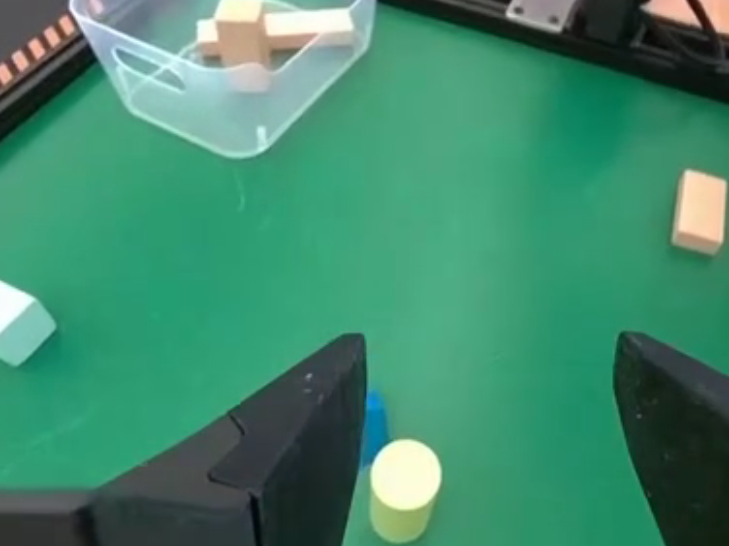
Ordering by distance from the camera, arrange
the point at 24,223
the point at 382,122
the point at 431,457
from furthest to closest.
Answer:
the point at 382,122 > the point at 24,223 > the point at 431,457

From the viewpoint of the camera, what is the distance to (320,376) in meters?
0.088

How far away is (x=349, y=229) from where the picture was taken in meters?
0.409

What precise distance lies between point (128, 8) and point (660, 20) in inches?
16.73

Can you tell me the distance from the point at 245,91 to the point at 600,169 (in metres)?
0.250

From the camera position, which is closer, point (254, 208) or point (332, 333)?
point (332, 333)

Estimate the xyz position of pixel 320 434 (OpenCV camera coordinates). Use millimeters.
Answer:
(-5, 20, 78)

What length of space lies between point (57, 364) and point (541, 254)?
288mm

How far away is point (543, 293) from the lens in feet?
1.239

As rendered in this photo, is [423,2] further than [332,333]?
Yes

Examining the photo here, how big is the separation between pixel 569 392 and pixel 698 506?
0.905 feet

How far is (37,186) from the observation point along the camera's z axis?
433 millimetres

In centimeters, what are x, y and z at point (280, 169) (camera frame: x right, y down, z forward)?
(-5.7, -7.2, 44.0)

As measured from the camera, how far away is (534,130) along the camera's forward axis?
1.514 ft

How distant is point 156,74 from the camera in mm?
411

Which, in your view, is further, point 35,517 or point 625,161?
point 625,161

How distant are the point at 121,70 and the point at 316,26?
15.9 cm

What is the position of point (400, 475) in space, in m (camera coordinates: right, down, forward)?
(0.015, 0.082, 0.257)

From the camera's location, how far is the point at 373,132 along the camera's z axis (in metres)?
0.461

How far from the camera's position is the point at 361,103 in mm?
479

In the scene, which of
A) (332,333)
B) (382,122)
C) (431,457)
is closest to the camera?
(431,457)

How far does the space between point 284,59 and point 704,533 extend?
488mm

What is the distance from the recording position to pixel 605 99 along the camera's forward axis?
0.482m
